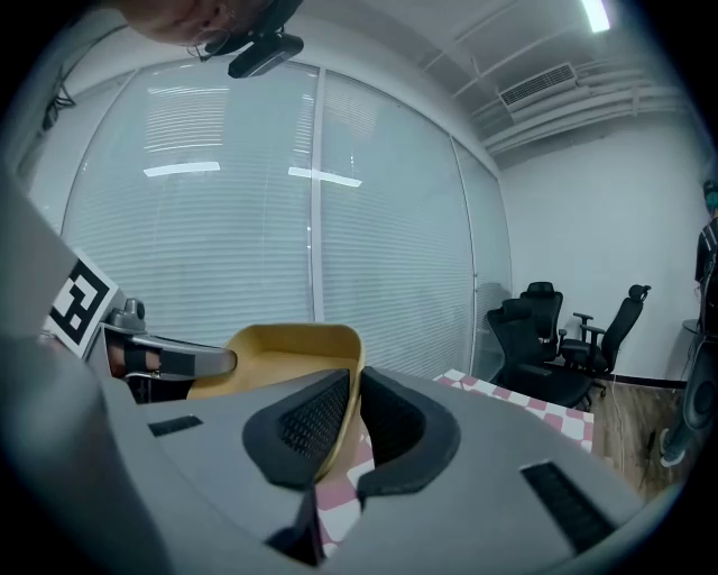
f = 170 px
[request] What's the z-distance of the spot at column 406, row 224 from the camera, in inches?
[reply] 28.4 inches
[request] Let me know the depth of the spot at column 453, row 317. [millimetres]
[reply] 908 millimetres
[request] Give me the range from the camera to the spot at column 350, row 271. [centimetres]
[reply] 59.4 centimetres
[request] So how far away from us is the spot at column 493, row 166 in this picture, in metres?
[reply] 1.424 metres
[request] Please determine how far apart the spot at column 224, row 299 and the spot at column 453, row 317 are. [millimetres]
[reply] 1078 millimetres
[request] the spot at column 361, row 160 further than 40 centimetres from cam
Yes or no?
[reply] Yes
